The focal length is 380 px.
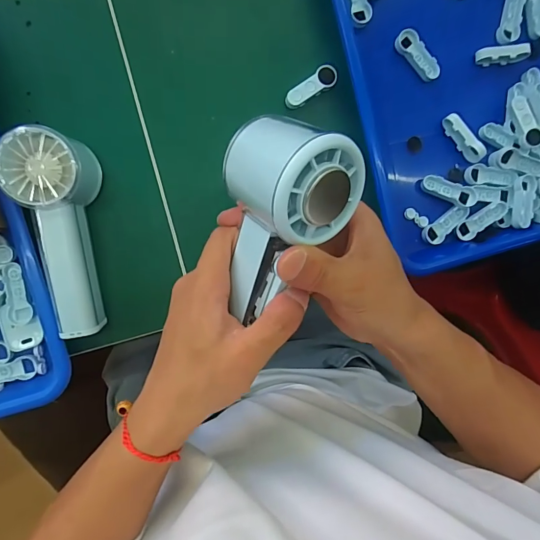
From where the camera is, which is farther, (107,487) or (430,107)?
(430,107)

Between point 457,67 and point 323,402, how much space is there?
329 mm

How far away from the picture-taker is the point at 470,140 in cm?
34.7

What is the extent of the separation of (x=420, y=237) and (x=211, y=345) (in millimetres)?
243

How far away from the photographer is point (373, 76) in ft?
1.142

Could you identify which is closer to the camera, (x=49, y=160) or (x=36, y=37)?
(x=49, y=160)

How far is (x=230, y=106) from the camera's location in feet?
1.116

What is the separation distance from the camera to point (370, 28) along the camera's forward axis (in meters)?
0.340

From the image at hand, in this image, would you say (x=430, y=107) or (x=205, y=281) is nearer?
(x=205, y=281)

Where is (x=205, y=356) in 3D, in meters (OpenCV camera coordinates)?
(-0.035, 0.048, 0.209)

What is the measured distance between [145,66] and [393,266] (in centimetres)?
26.7

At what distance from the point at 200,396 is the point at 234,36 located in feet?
0.982

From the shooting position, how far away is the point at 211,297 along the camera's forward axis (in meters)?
0.215

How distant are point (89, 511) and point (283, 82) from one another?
352mm

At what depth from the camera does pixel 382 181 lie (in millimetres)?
334

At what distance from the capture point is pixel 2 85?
1.012ft

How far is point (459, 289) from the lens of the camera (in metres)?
0.794

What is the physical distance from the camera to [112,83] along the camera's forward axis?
0.322 m

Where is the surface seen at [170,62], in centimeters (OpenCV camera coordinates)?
(-8.6, -17.8, 33.0)

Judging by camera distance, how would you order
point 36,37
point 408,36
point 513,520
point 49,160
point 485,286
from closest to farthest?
point 513,520 → point 49,160 → point 36,37 → point 408,36 → point 485,286

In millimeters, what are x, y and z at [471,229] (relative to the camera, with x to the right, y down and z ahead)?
(191, -38, 363)

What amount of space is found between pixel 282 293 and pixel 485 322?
2.306ft

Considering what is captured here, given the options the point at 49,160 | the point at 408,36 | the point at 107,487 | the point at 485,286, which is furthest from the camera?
the point at 485,286
